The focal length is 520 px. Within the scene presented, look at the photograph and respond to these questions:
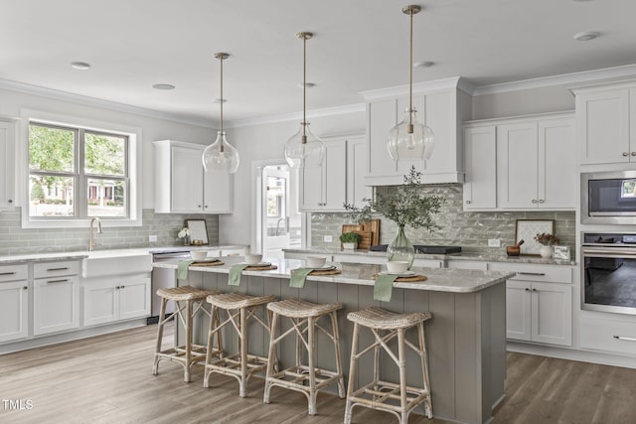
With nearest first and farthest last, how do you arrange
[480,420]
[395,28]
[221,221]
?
1. [480,420]
2. [395,28]
3. [221,221]

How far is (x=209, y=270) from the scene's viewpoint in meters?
4.09

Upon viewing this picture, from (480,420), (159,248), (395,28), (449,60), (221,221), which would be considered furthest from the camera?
(221,221)

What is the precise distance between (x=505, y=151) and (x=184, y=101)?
3.72 m

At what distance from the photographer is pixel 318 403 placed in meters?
3.54

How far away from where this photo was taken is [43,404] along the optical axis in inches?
141

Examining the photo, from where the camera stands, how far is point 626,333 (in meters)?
4.38

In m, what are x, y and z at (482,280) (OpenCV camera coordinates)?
(1.01, 0.42, 3.22)

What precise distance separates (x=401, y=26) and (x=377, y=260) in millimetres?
2658

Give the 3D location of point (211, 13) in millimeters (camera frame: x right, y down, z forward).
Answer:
(-735, -1367, 3609)

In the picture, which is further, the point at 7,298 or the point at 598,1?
the point at 7,298

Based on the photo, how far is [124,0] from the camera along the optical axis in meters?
3.38

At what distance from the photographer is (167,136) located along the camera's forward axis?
7.12 metres

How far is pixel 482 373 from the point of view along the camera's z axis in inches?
125

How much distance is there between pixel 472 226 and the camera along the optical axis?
5.69m

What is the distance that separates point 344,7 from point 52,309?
4017 mm

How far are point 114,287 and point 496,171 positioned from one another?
4.24 metres

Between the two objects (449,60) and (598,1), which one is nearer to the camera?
(598,1)

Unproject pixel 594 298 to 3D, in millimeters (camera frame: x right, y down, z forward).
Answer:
(2384, 745, 4520)

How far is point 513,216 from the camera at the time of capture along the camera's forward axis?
17.9 ft

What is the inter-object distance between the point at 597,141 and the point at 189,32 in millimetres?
3520

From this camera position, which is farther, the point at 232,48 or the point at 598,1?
the point at 232,48

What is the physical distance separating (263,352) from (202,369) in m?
0.59
